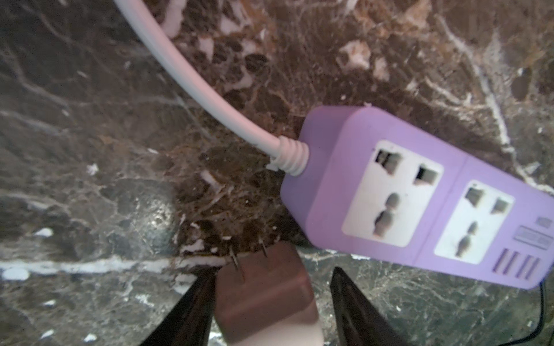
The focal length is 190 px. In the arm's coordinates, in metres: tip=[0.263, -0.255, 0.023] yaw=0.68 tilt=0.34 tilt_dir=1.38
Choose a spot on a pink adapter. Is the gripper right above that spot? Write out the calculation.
Pink adapter: pixel (264, 300)
Spot straight below the gripper: (272, 277)
Offset right in the picture: about -0.008 m
Offset up in the picture: about 0.006 m, after correcting for the viewing angle (in raw pixels, the point is below the landing spot)
Picture right, in the arm's axes = (cos(yaw), sin(yaw)) = (cos(0.68), sin(0.68)) = (0.778, 0.629)
Picture up, in the arm's axes = (-sin(yaw), cos(yaw)) = (-0.629, 0.778)
Move = offset right * picture right + offset up * picture up = -0.008 * (0.778, 0.629) + 0.006 * (-0.629, 0.778) = (-0.010, 0.000) m
Goal = tip + move = (0.263, -0.255) + (-0.010, 0.000) = (0.253, -0.255) m
Length of the move = sqrt((-0.010)^2 + 0.000^2) = 0.010 m
Lined up (within 0.02 m)? 0.010 < 0.02, so yes
